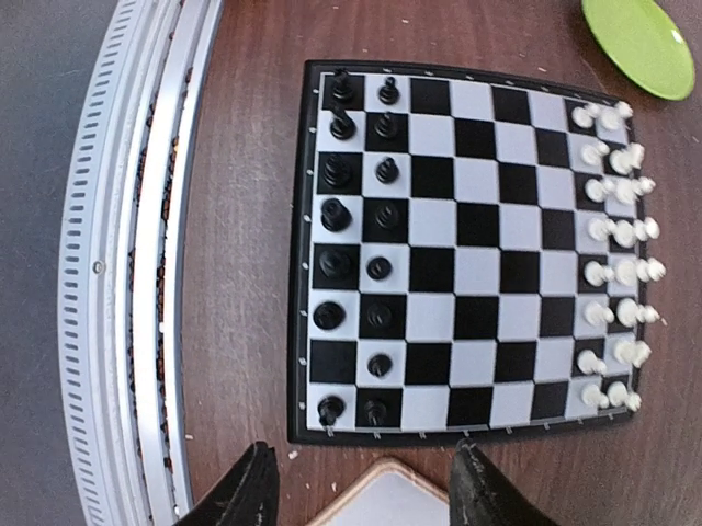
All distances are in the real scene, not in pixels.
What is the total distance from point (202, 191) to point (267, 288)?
0.091 m

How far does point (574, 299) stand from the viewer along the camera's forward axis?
0.240m

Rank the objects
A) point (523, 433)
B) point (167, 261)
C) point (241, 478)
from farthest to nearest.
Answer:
point (167, 261) → point (523, 433) → point (241, 478)

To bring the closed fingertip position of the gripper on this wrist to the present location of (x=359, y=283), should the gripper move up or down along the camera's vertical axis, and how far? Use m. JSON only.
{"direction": "up", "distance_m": 0.039}

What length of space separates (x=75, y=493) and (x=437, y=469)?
34.7 centimetres

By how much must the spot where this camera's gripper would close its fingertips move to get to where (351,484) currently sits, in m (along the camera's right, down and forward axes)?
(-0.006, 0.117, 0.157)

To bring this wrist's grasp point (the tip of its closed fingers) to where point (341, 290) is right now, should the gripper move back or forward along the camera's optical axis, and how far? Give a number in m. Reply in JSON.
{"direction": "forward", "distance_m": 0.150}

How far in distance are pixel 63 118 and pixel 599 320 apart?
0.501 meters

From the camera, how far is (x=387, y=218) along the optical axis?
23.8 cm

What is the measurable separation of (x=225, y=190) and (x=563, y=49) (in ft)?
1.057

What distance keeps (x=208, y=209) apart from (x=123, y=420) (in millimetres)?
193

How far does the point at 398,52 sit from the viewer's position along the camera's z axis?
270mm

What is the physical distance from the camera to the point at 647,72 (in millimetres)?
263

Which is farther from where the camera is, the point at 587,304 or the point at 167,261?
the point at 167,261

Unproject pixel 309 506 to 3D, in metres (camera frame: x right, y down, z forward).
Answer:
(-0.037, 0.195, 0.248)

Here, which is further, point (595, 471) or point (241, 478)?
point (595, 471)

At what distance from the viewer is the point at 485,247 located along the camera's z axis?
243mm

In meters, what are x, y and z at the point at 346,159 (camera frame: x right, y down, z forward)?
(-0.007, -0.068, 0.247)

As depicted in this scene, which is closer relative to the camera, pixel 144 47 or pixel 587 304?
pixel 587 304

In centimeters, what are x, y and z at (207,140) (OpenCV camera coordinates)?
(-11.7, -9.3, 26.6)

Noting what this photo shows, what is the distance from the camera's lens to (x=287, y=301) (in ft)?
0.796

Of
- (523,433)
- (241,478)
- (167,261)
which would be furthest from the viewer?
(167,261)

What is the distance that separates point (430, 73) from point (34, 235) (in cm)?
37.6

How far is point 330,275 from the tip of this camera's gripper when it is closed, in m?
0.150

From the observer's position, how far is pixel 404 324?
24.0cm

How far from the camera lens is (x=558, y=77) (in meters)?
0.268

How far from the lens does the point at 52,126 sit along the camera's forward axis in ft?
0.869
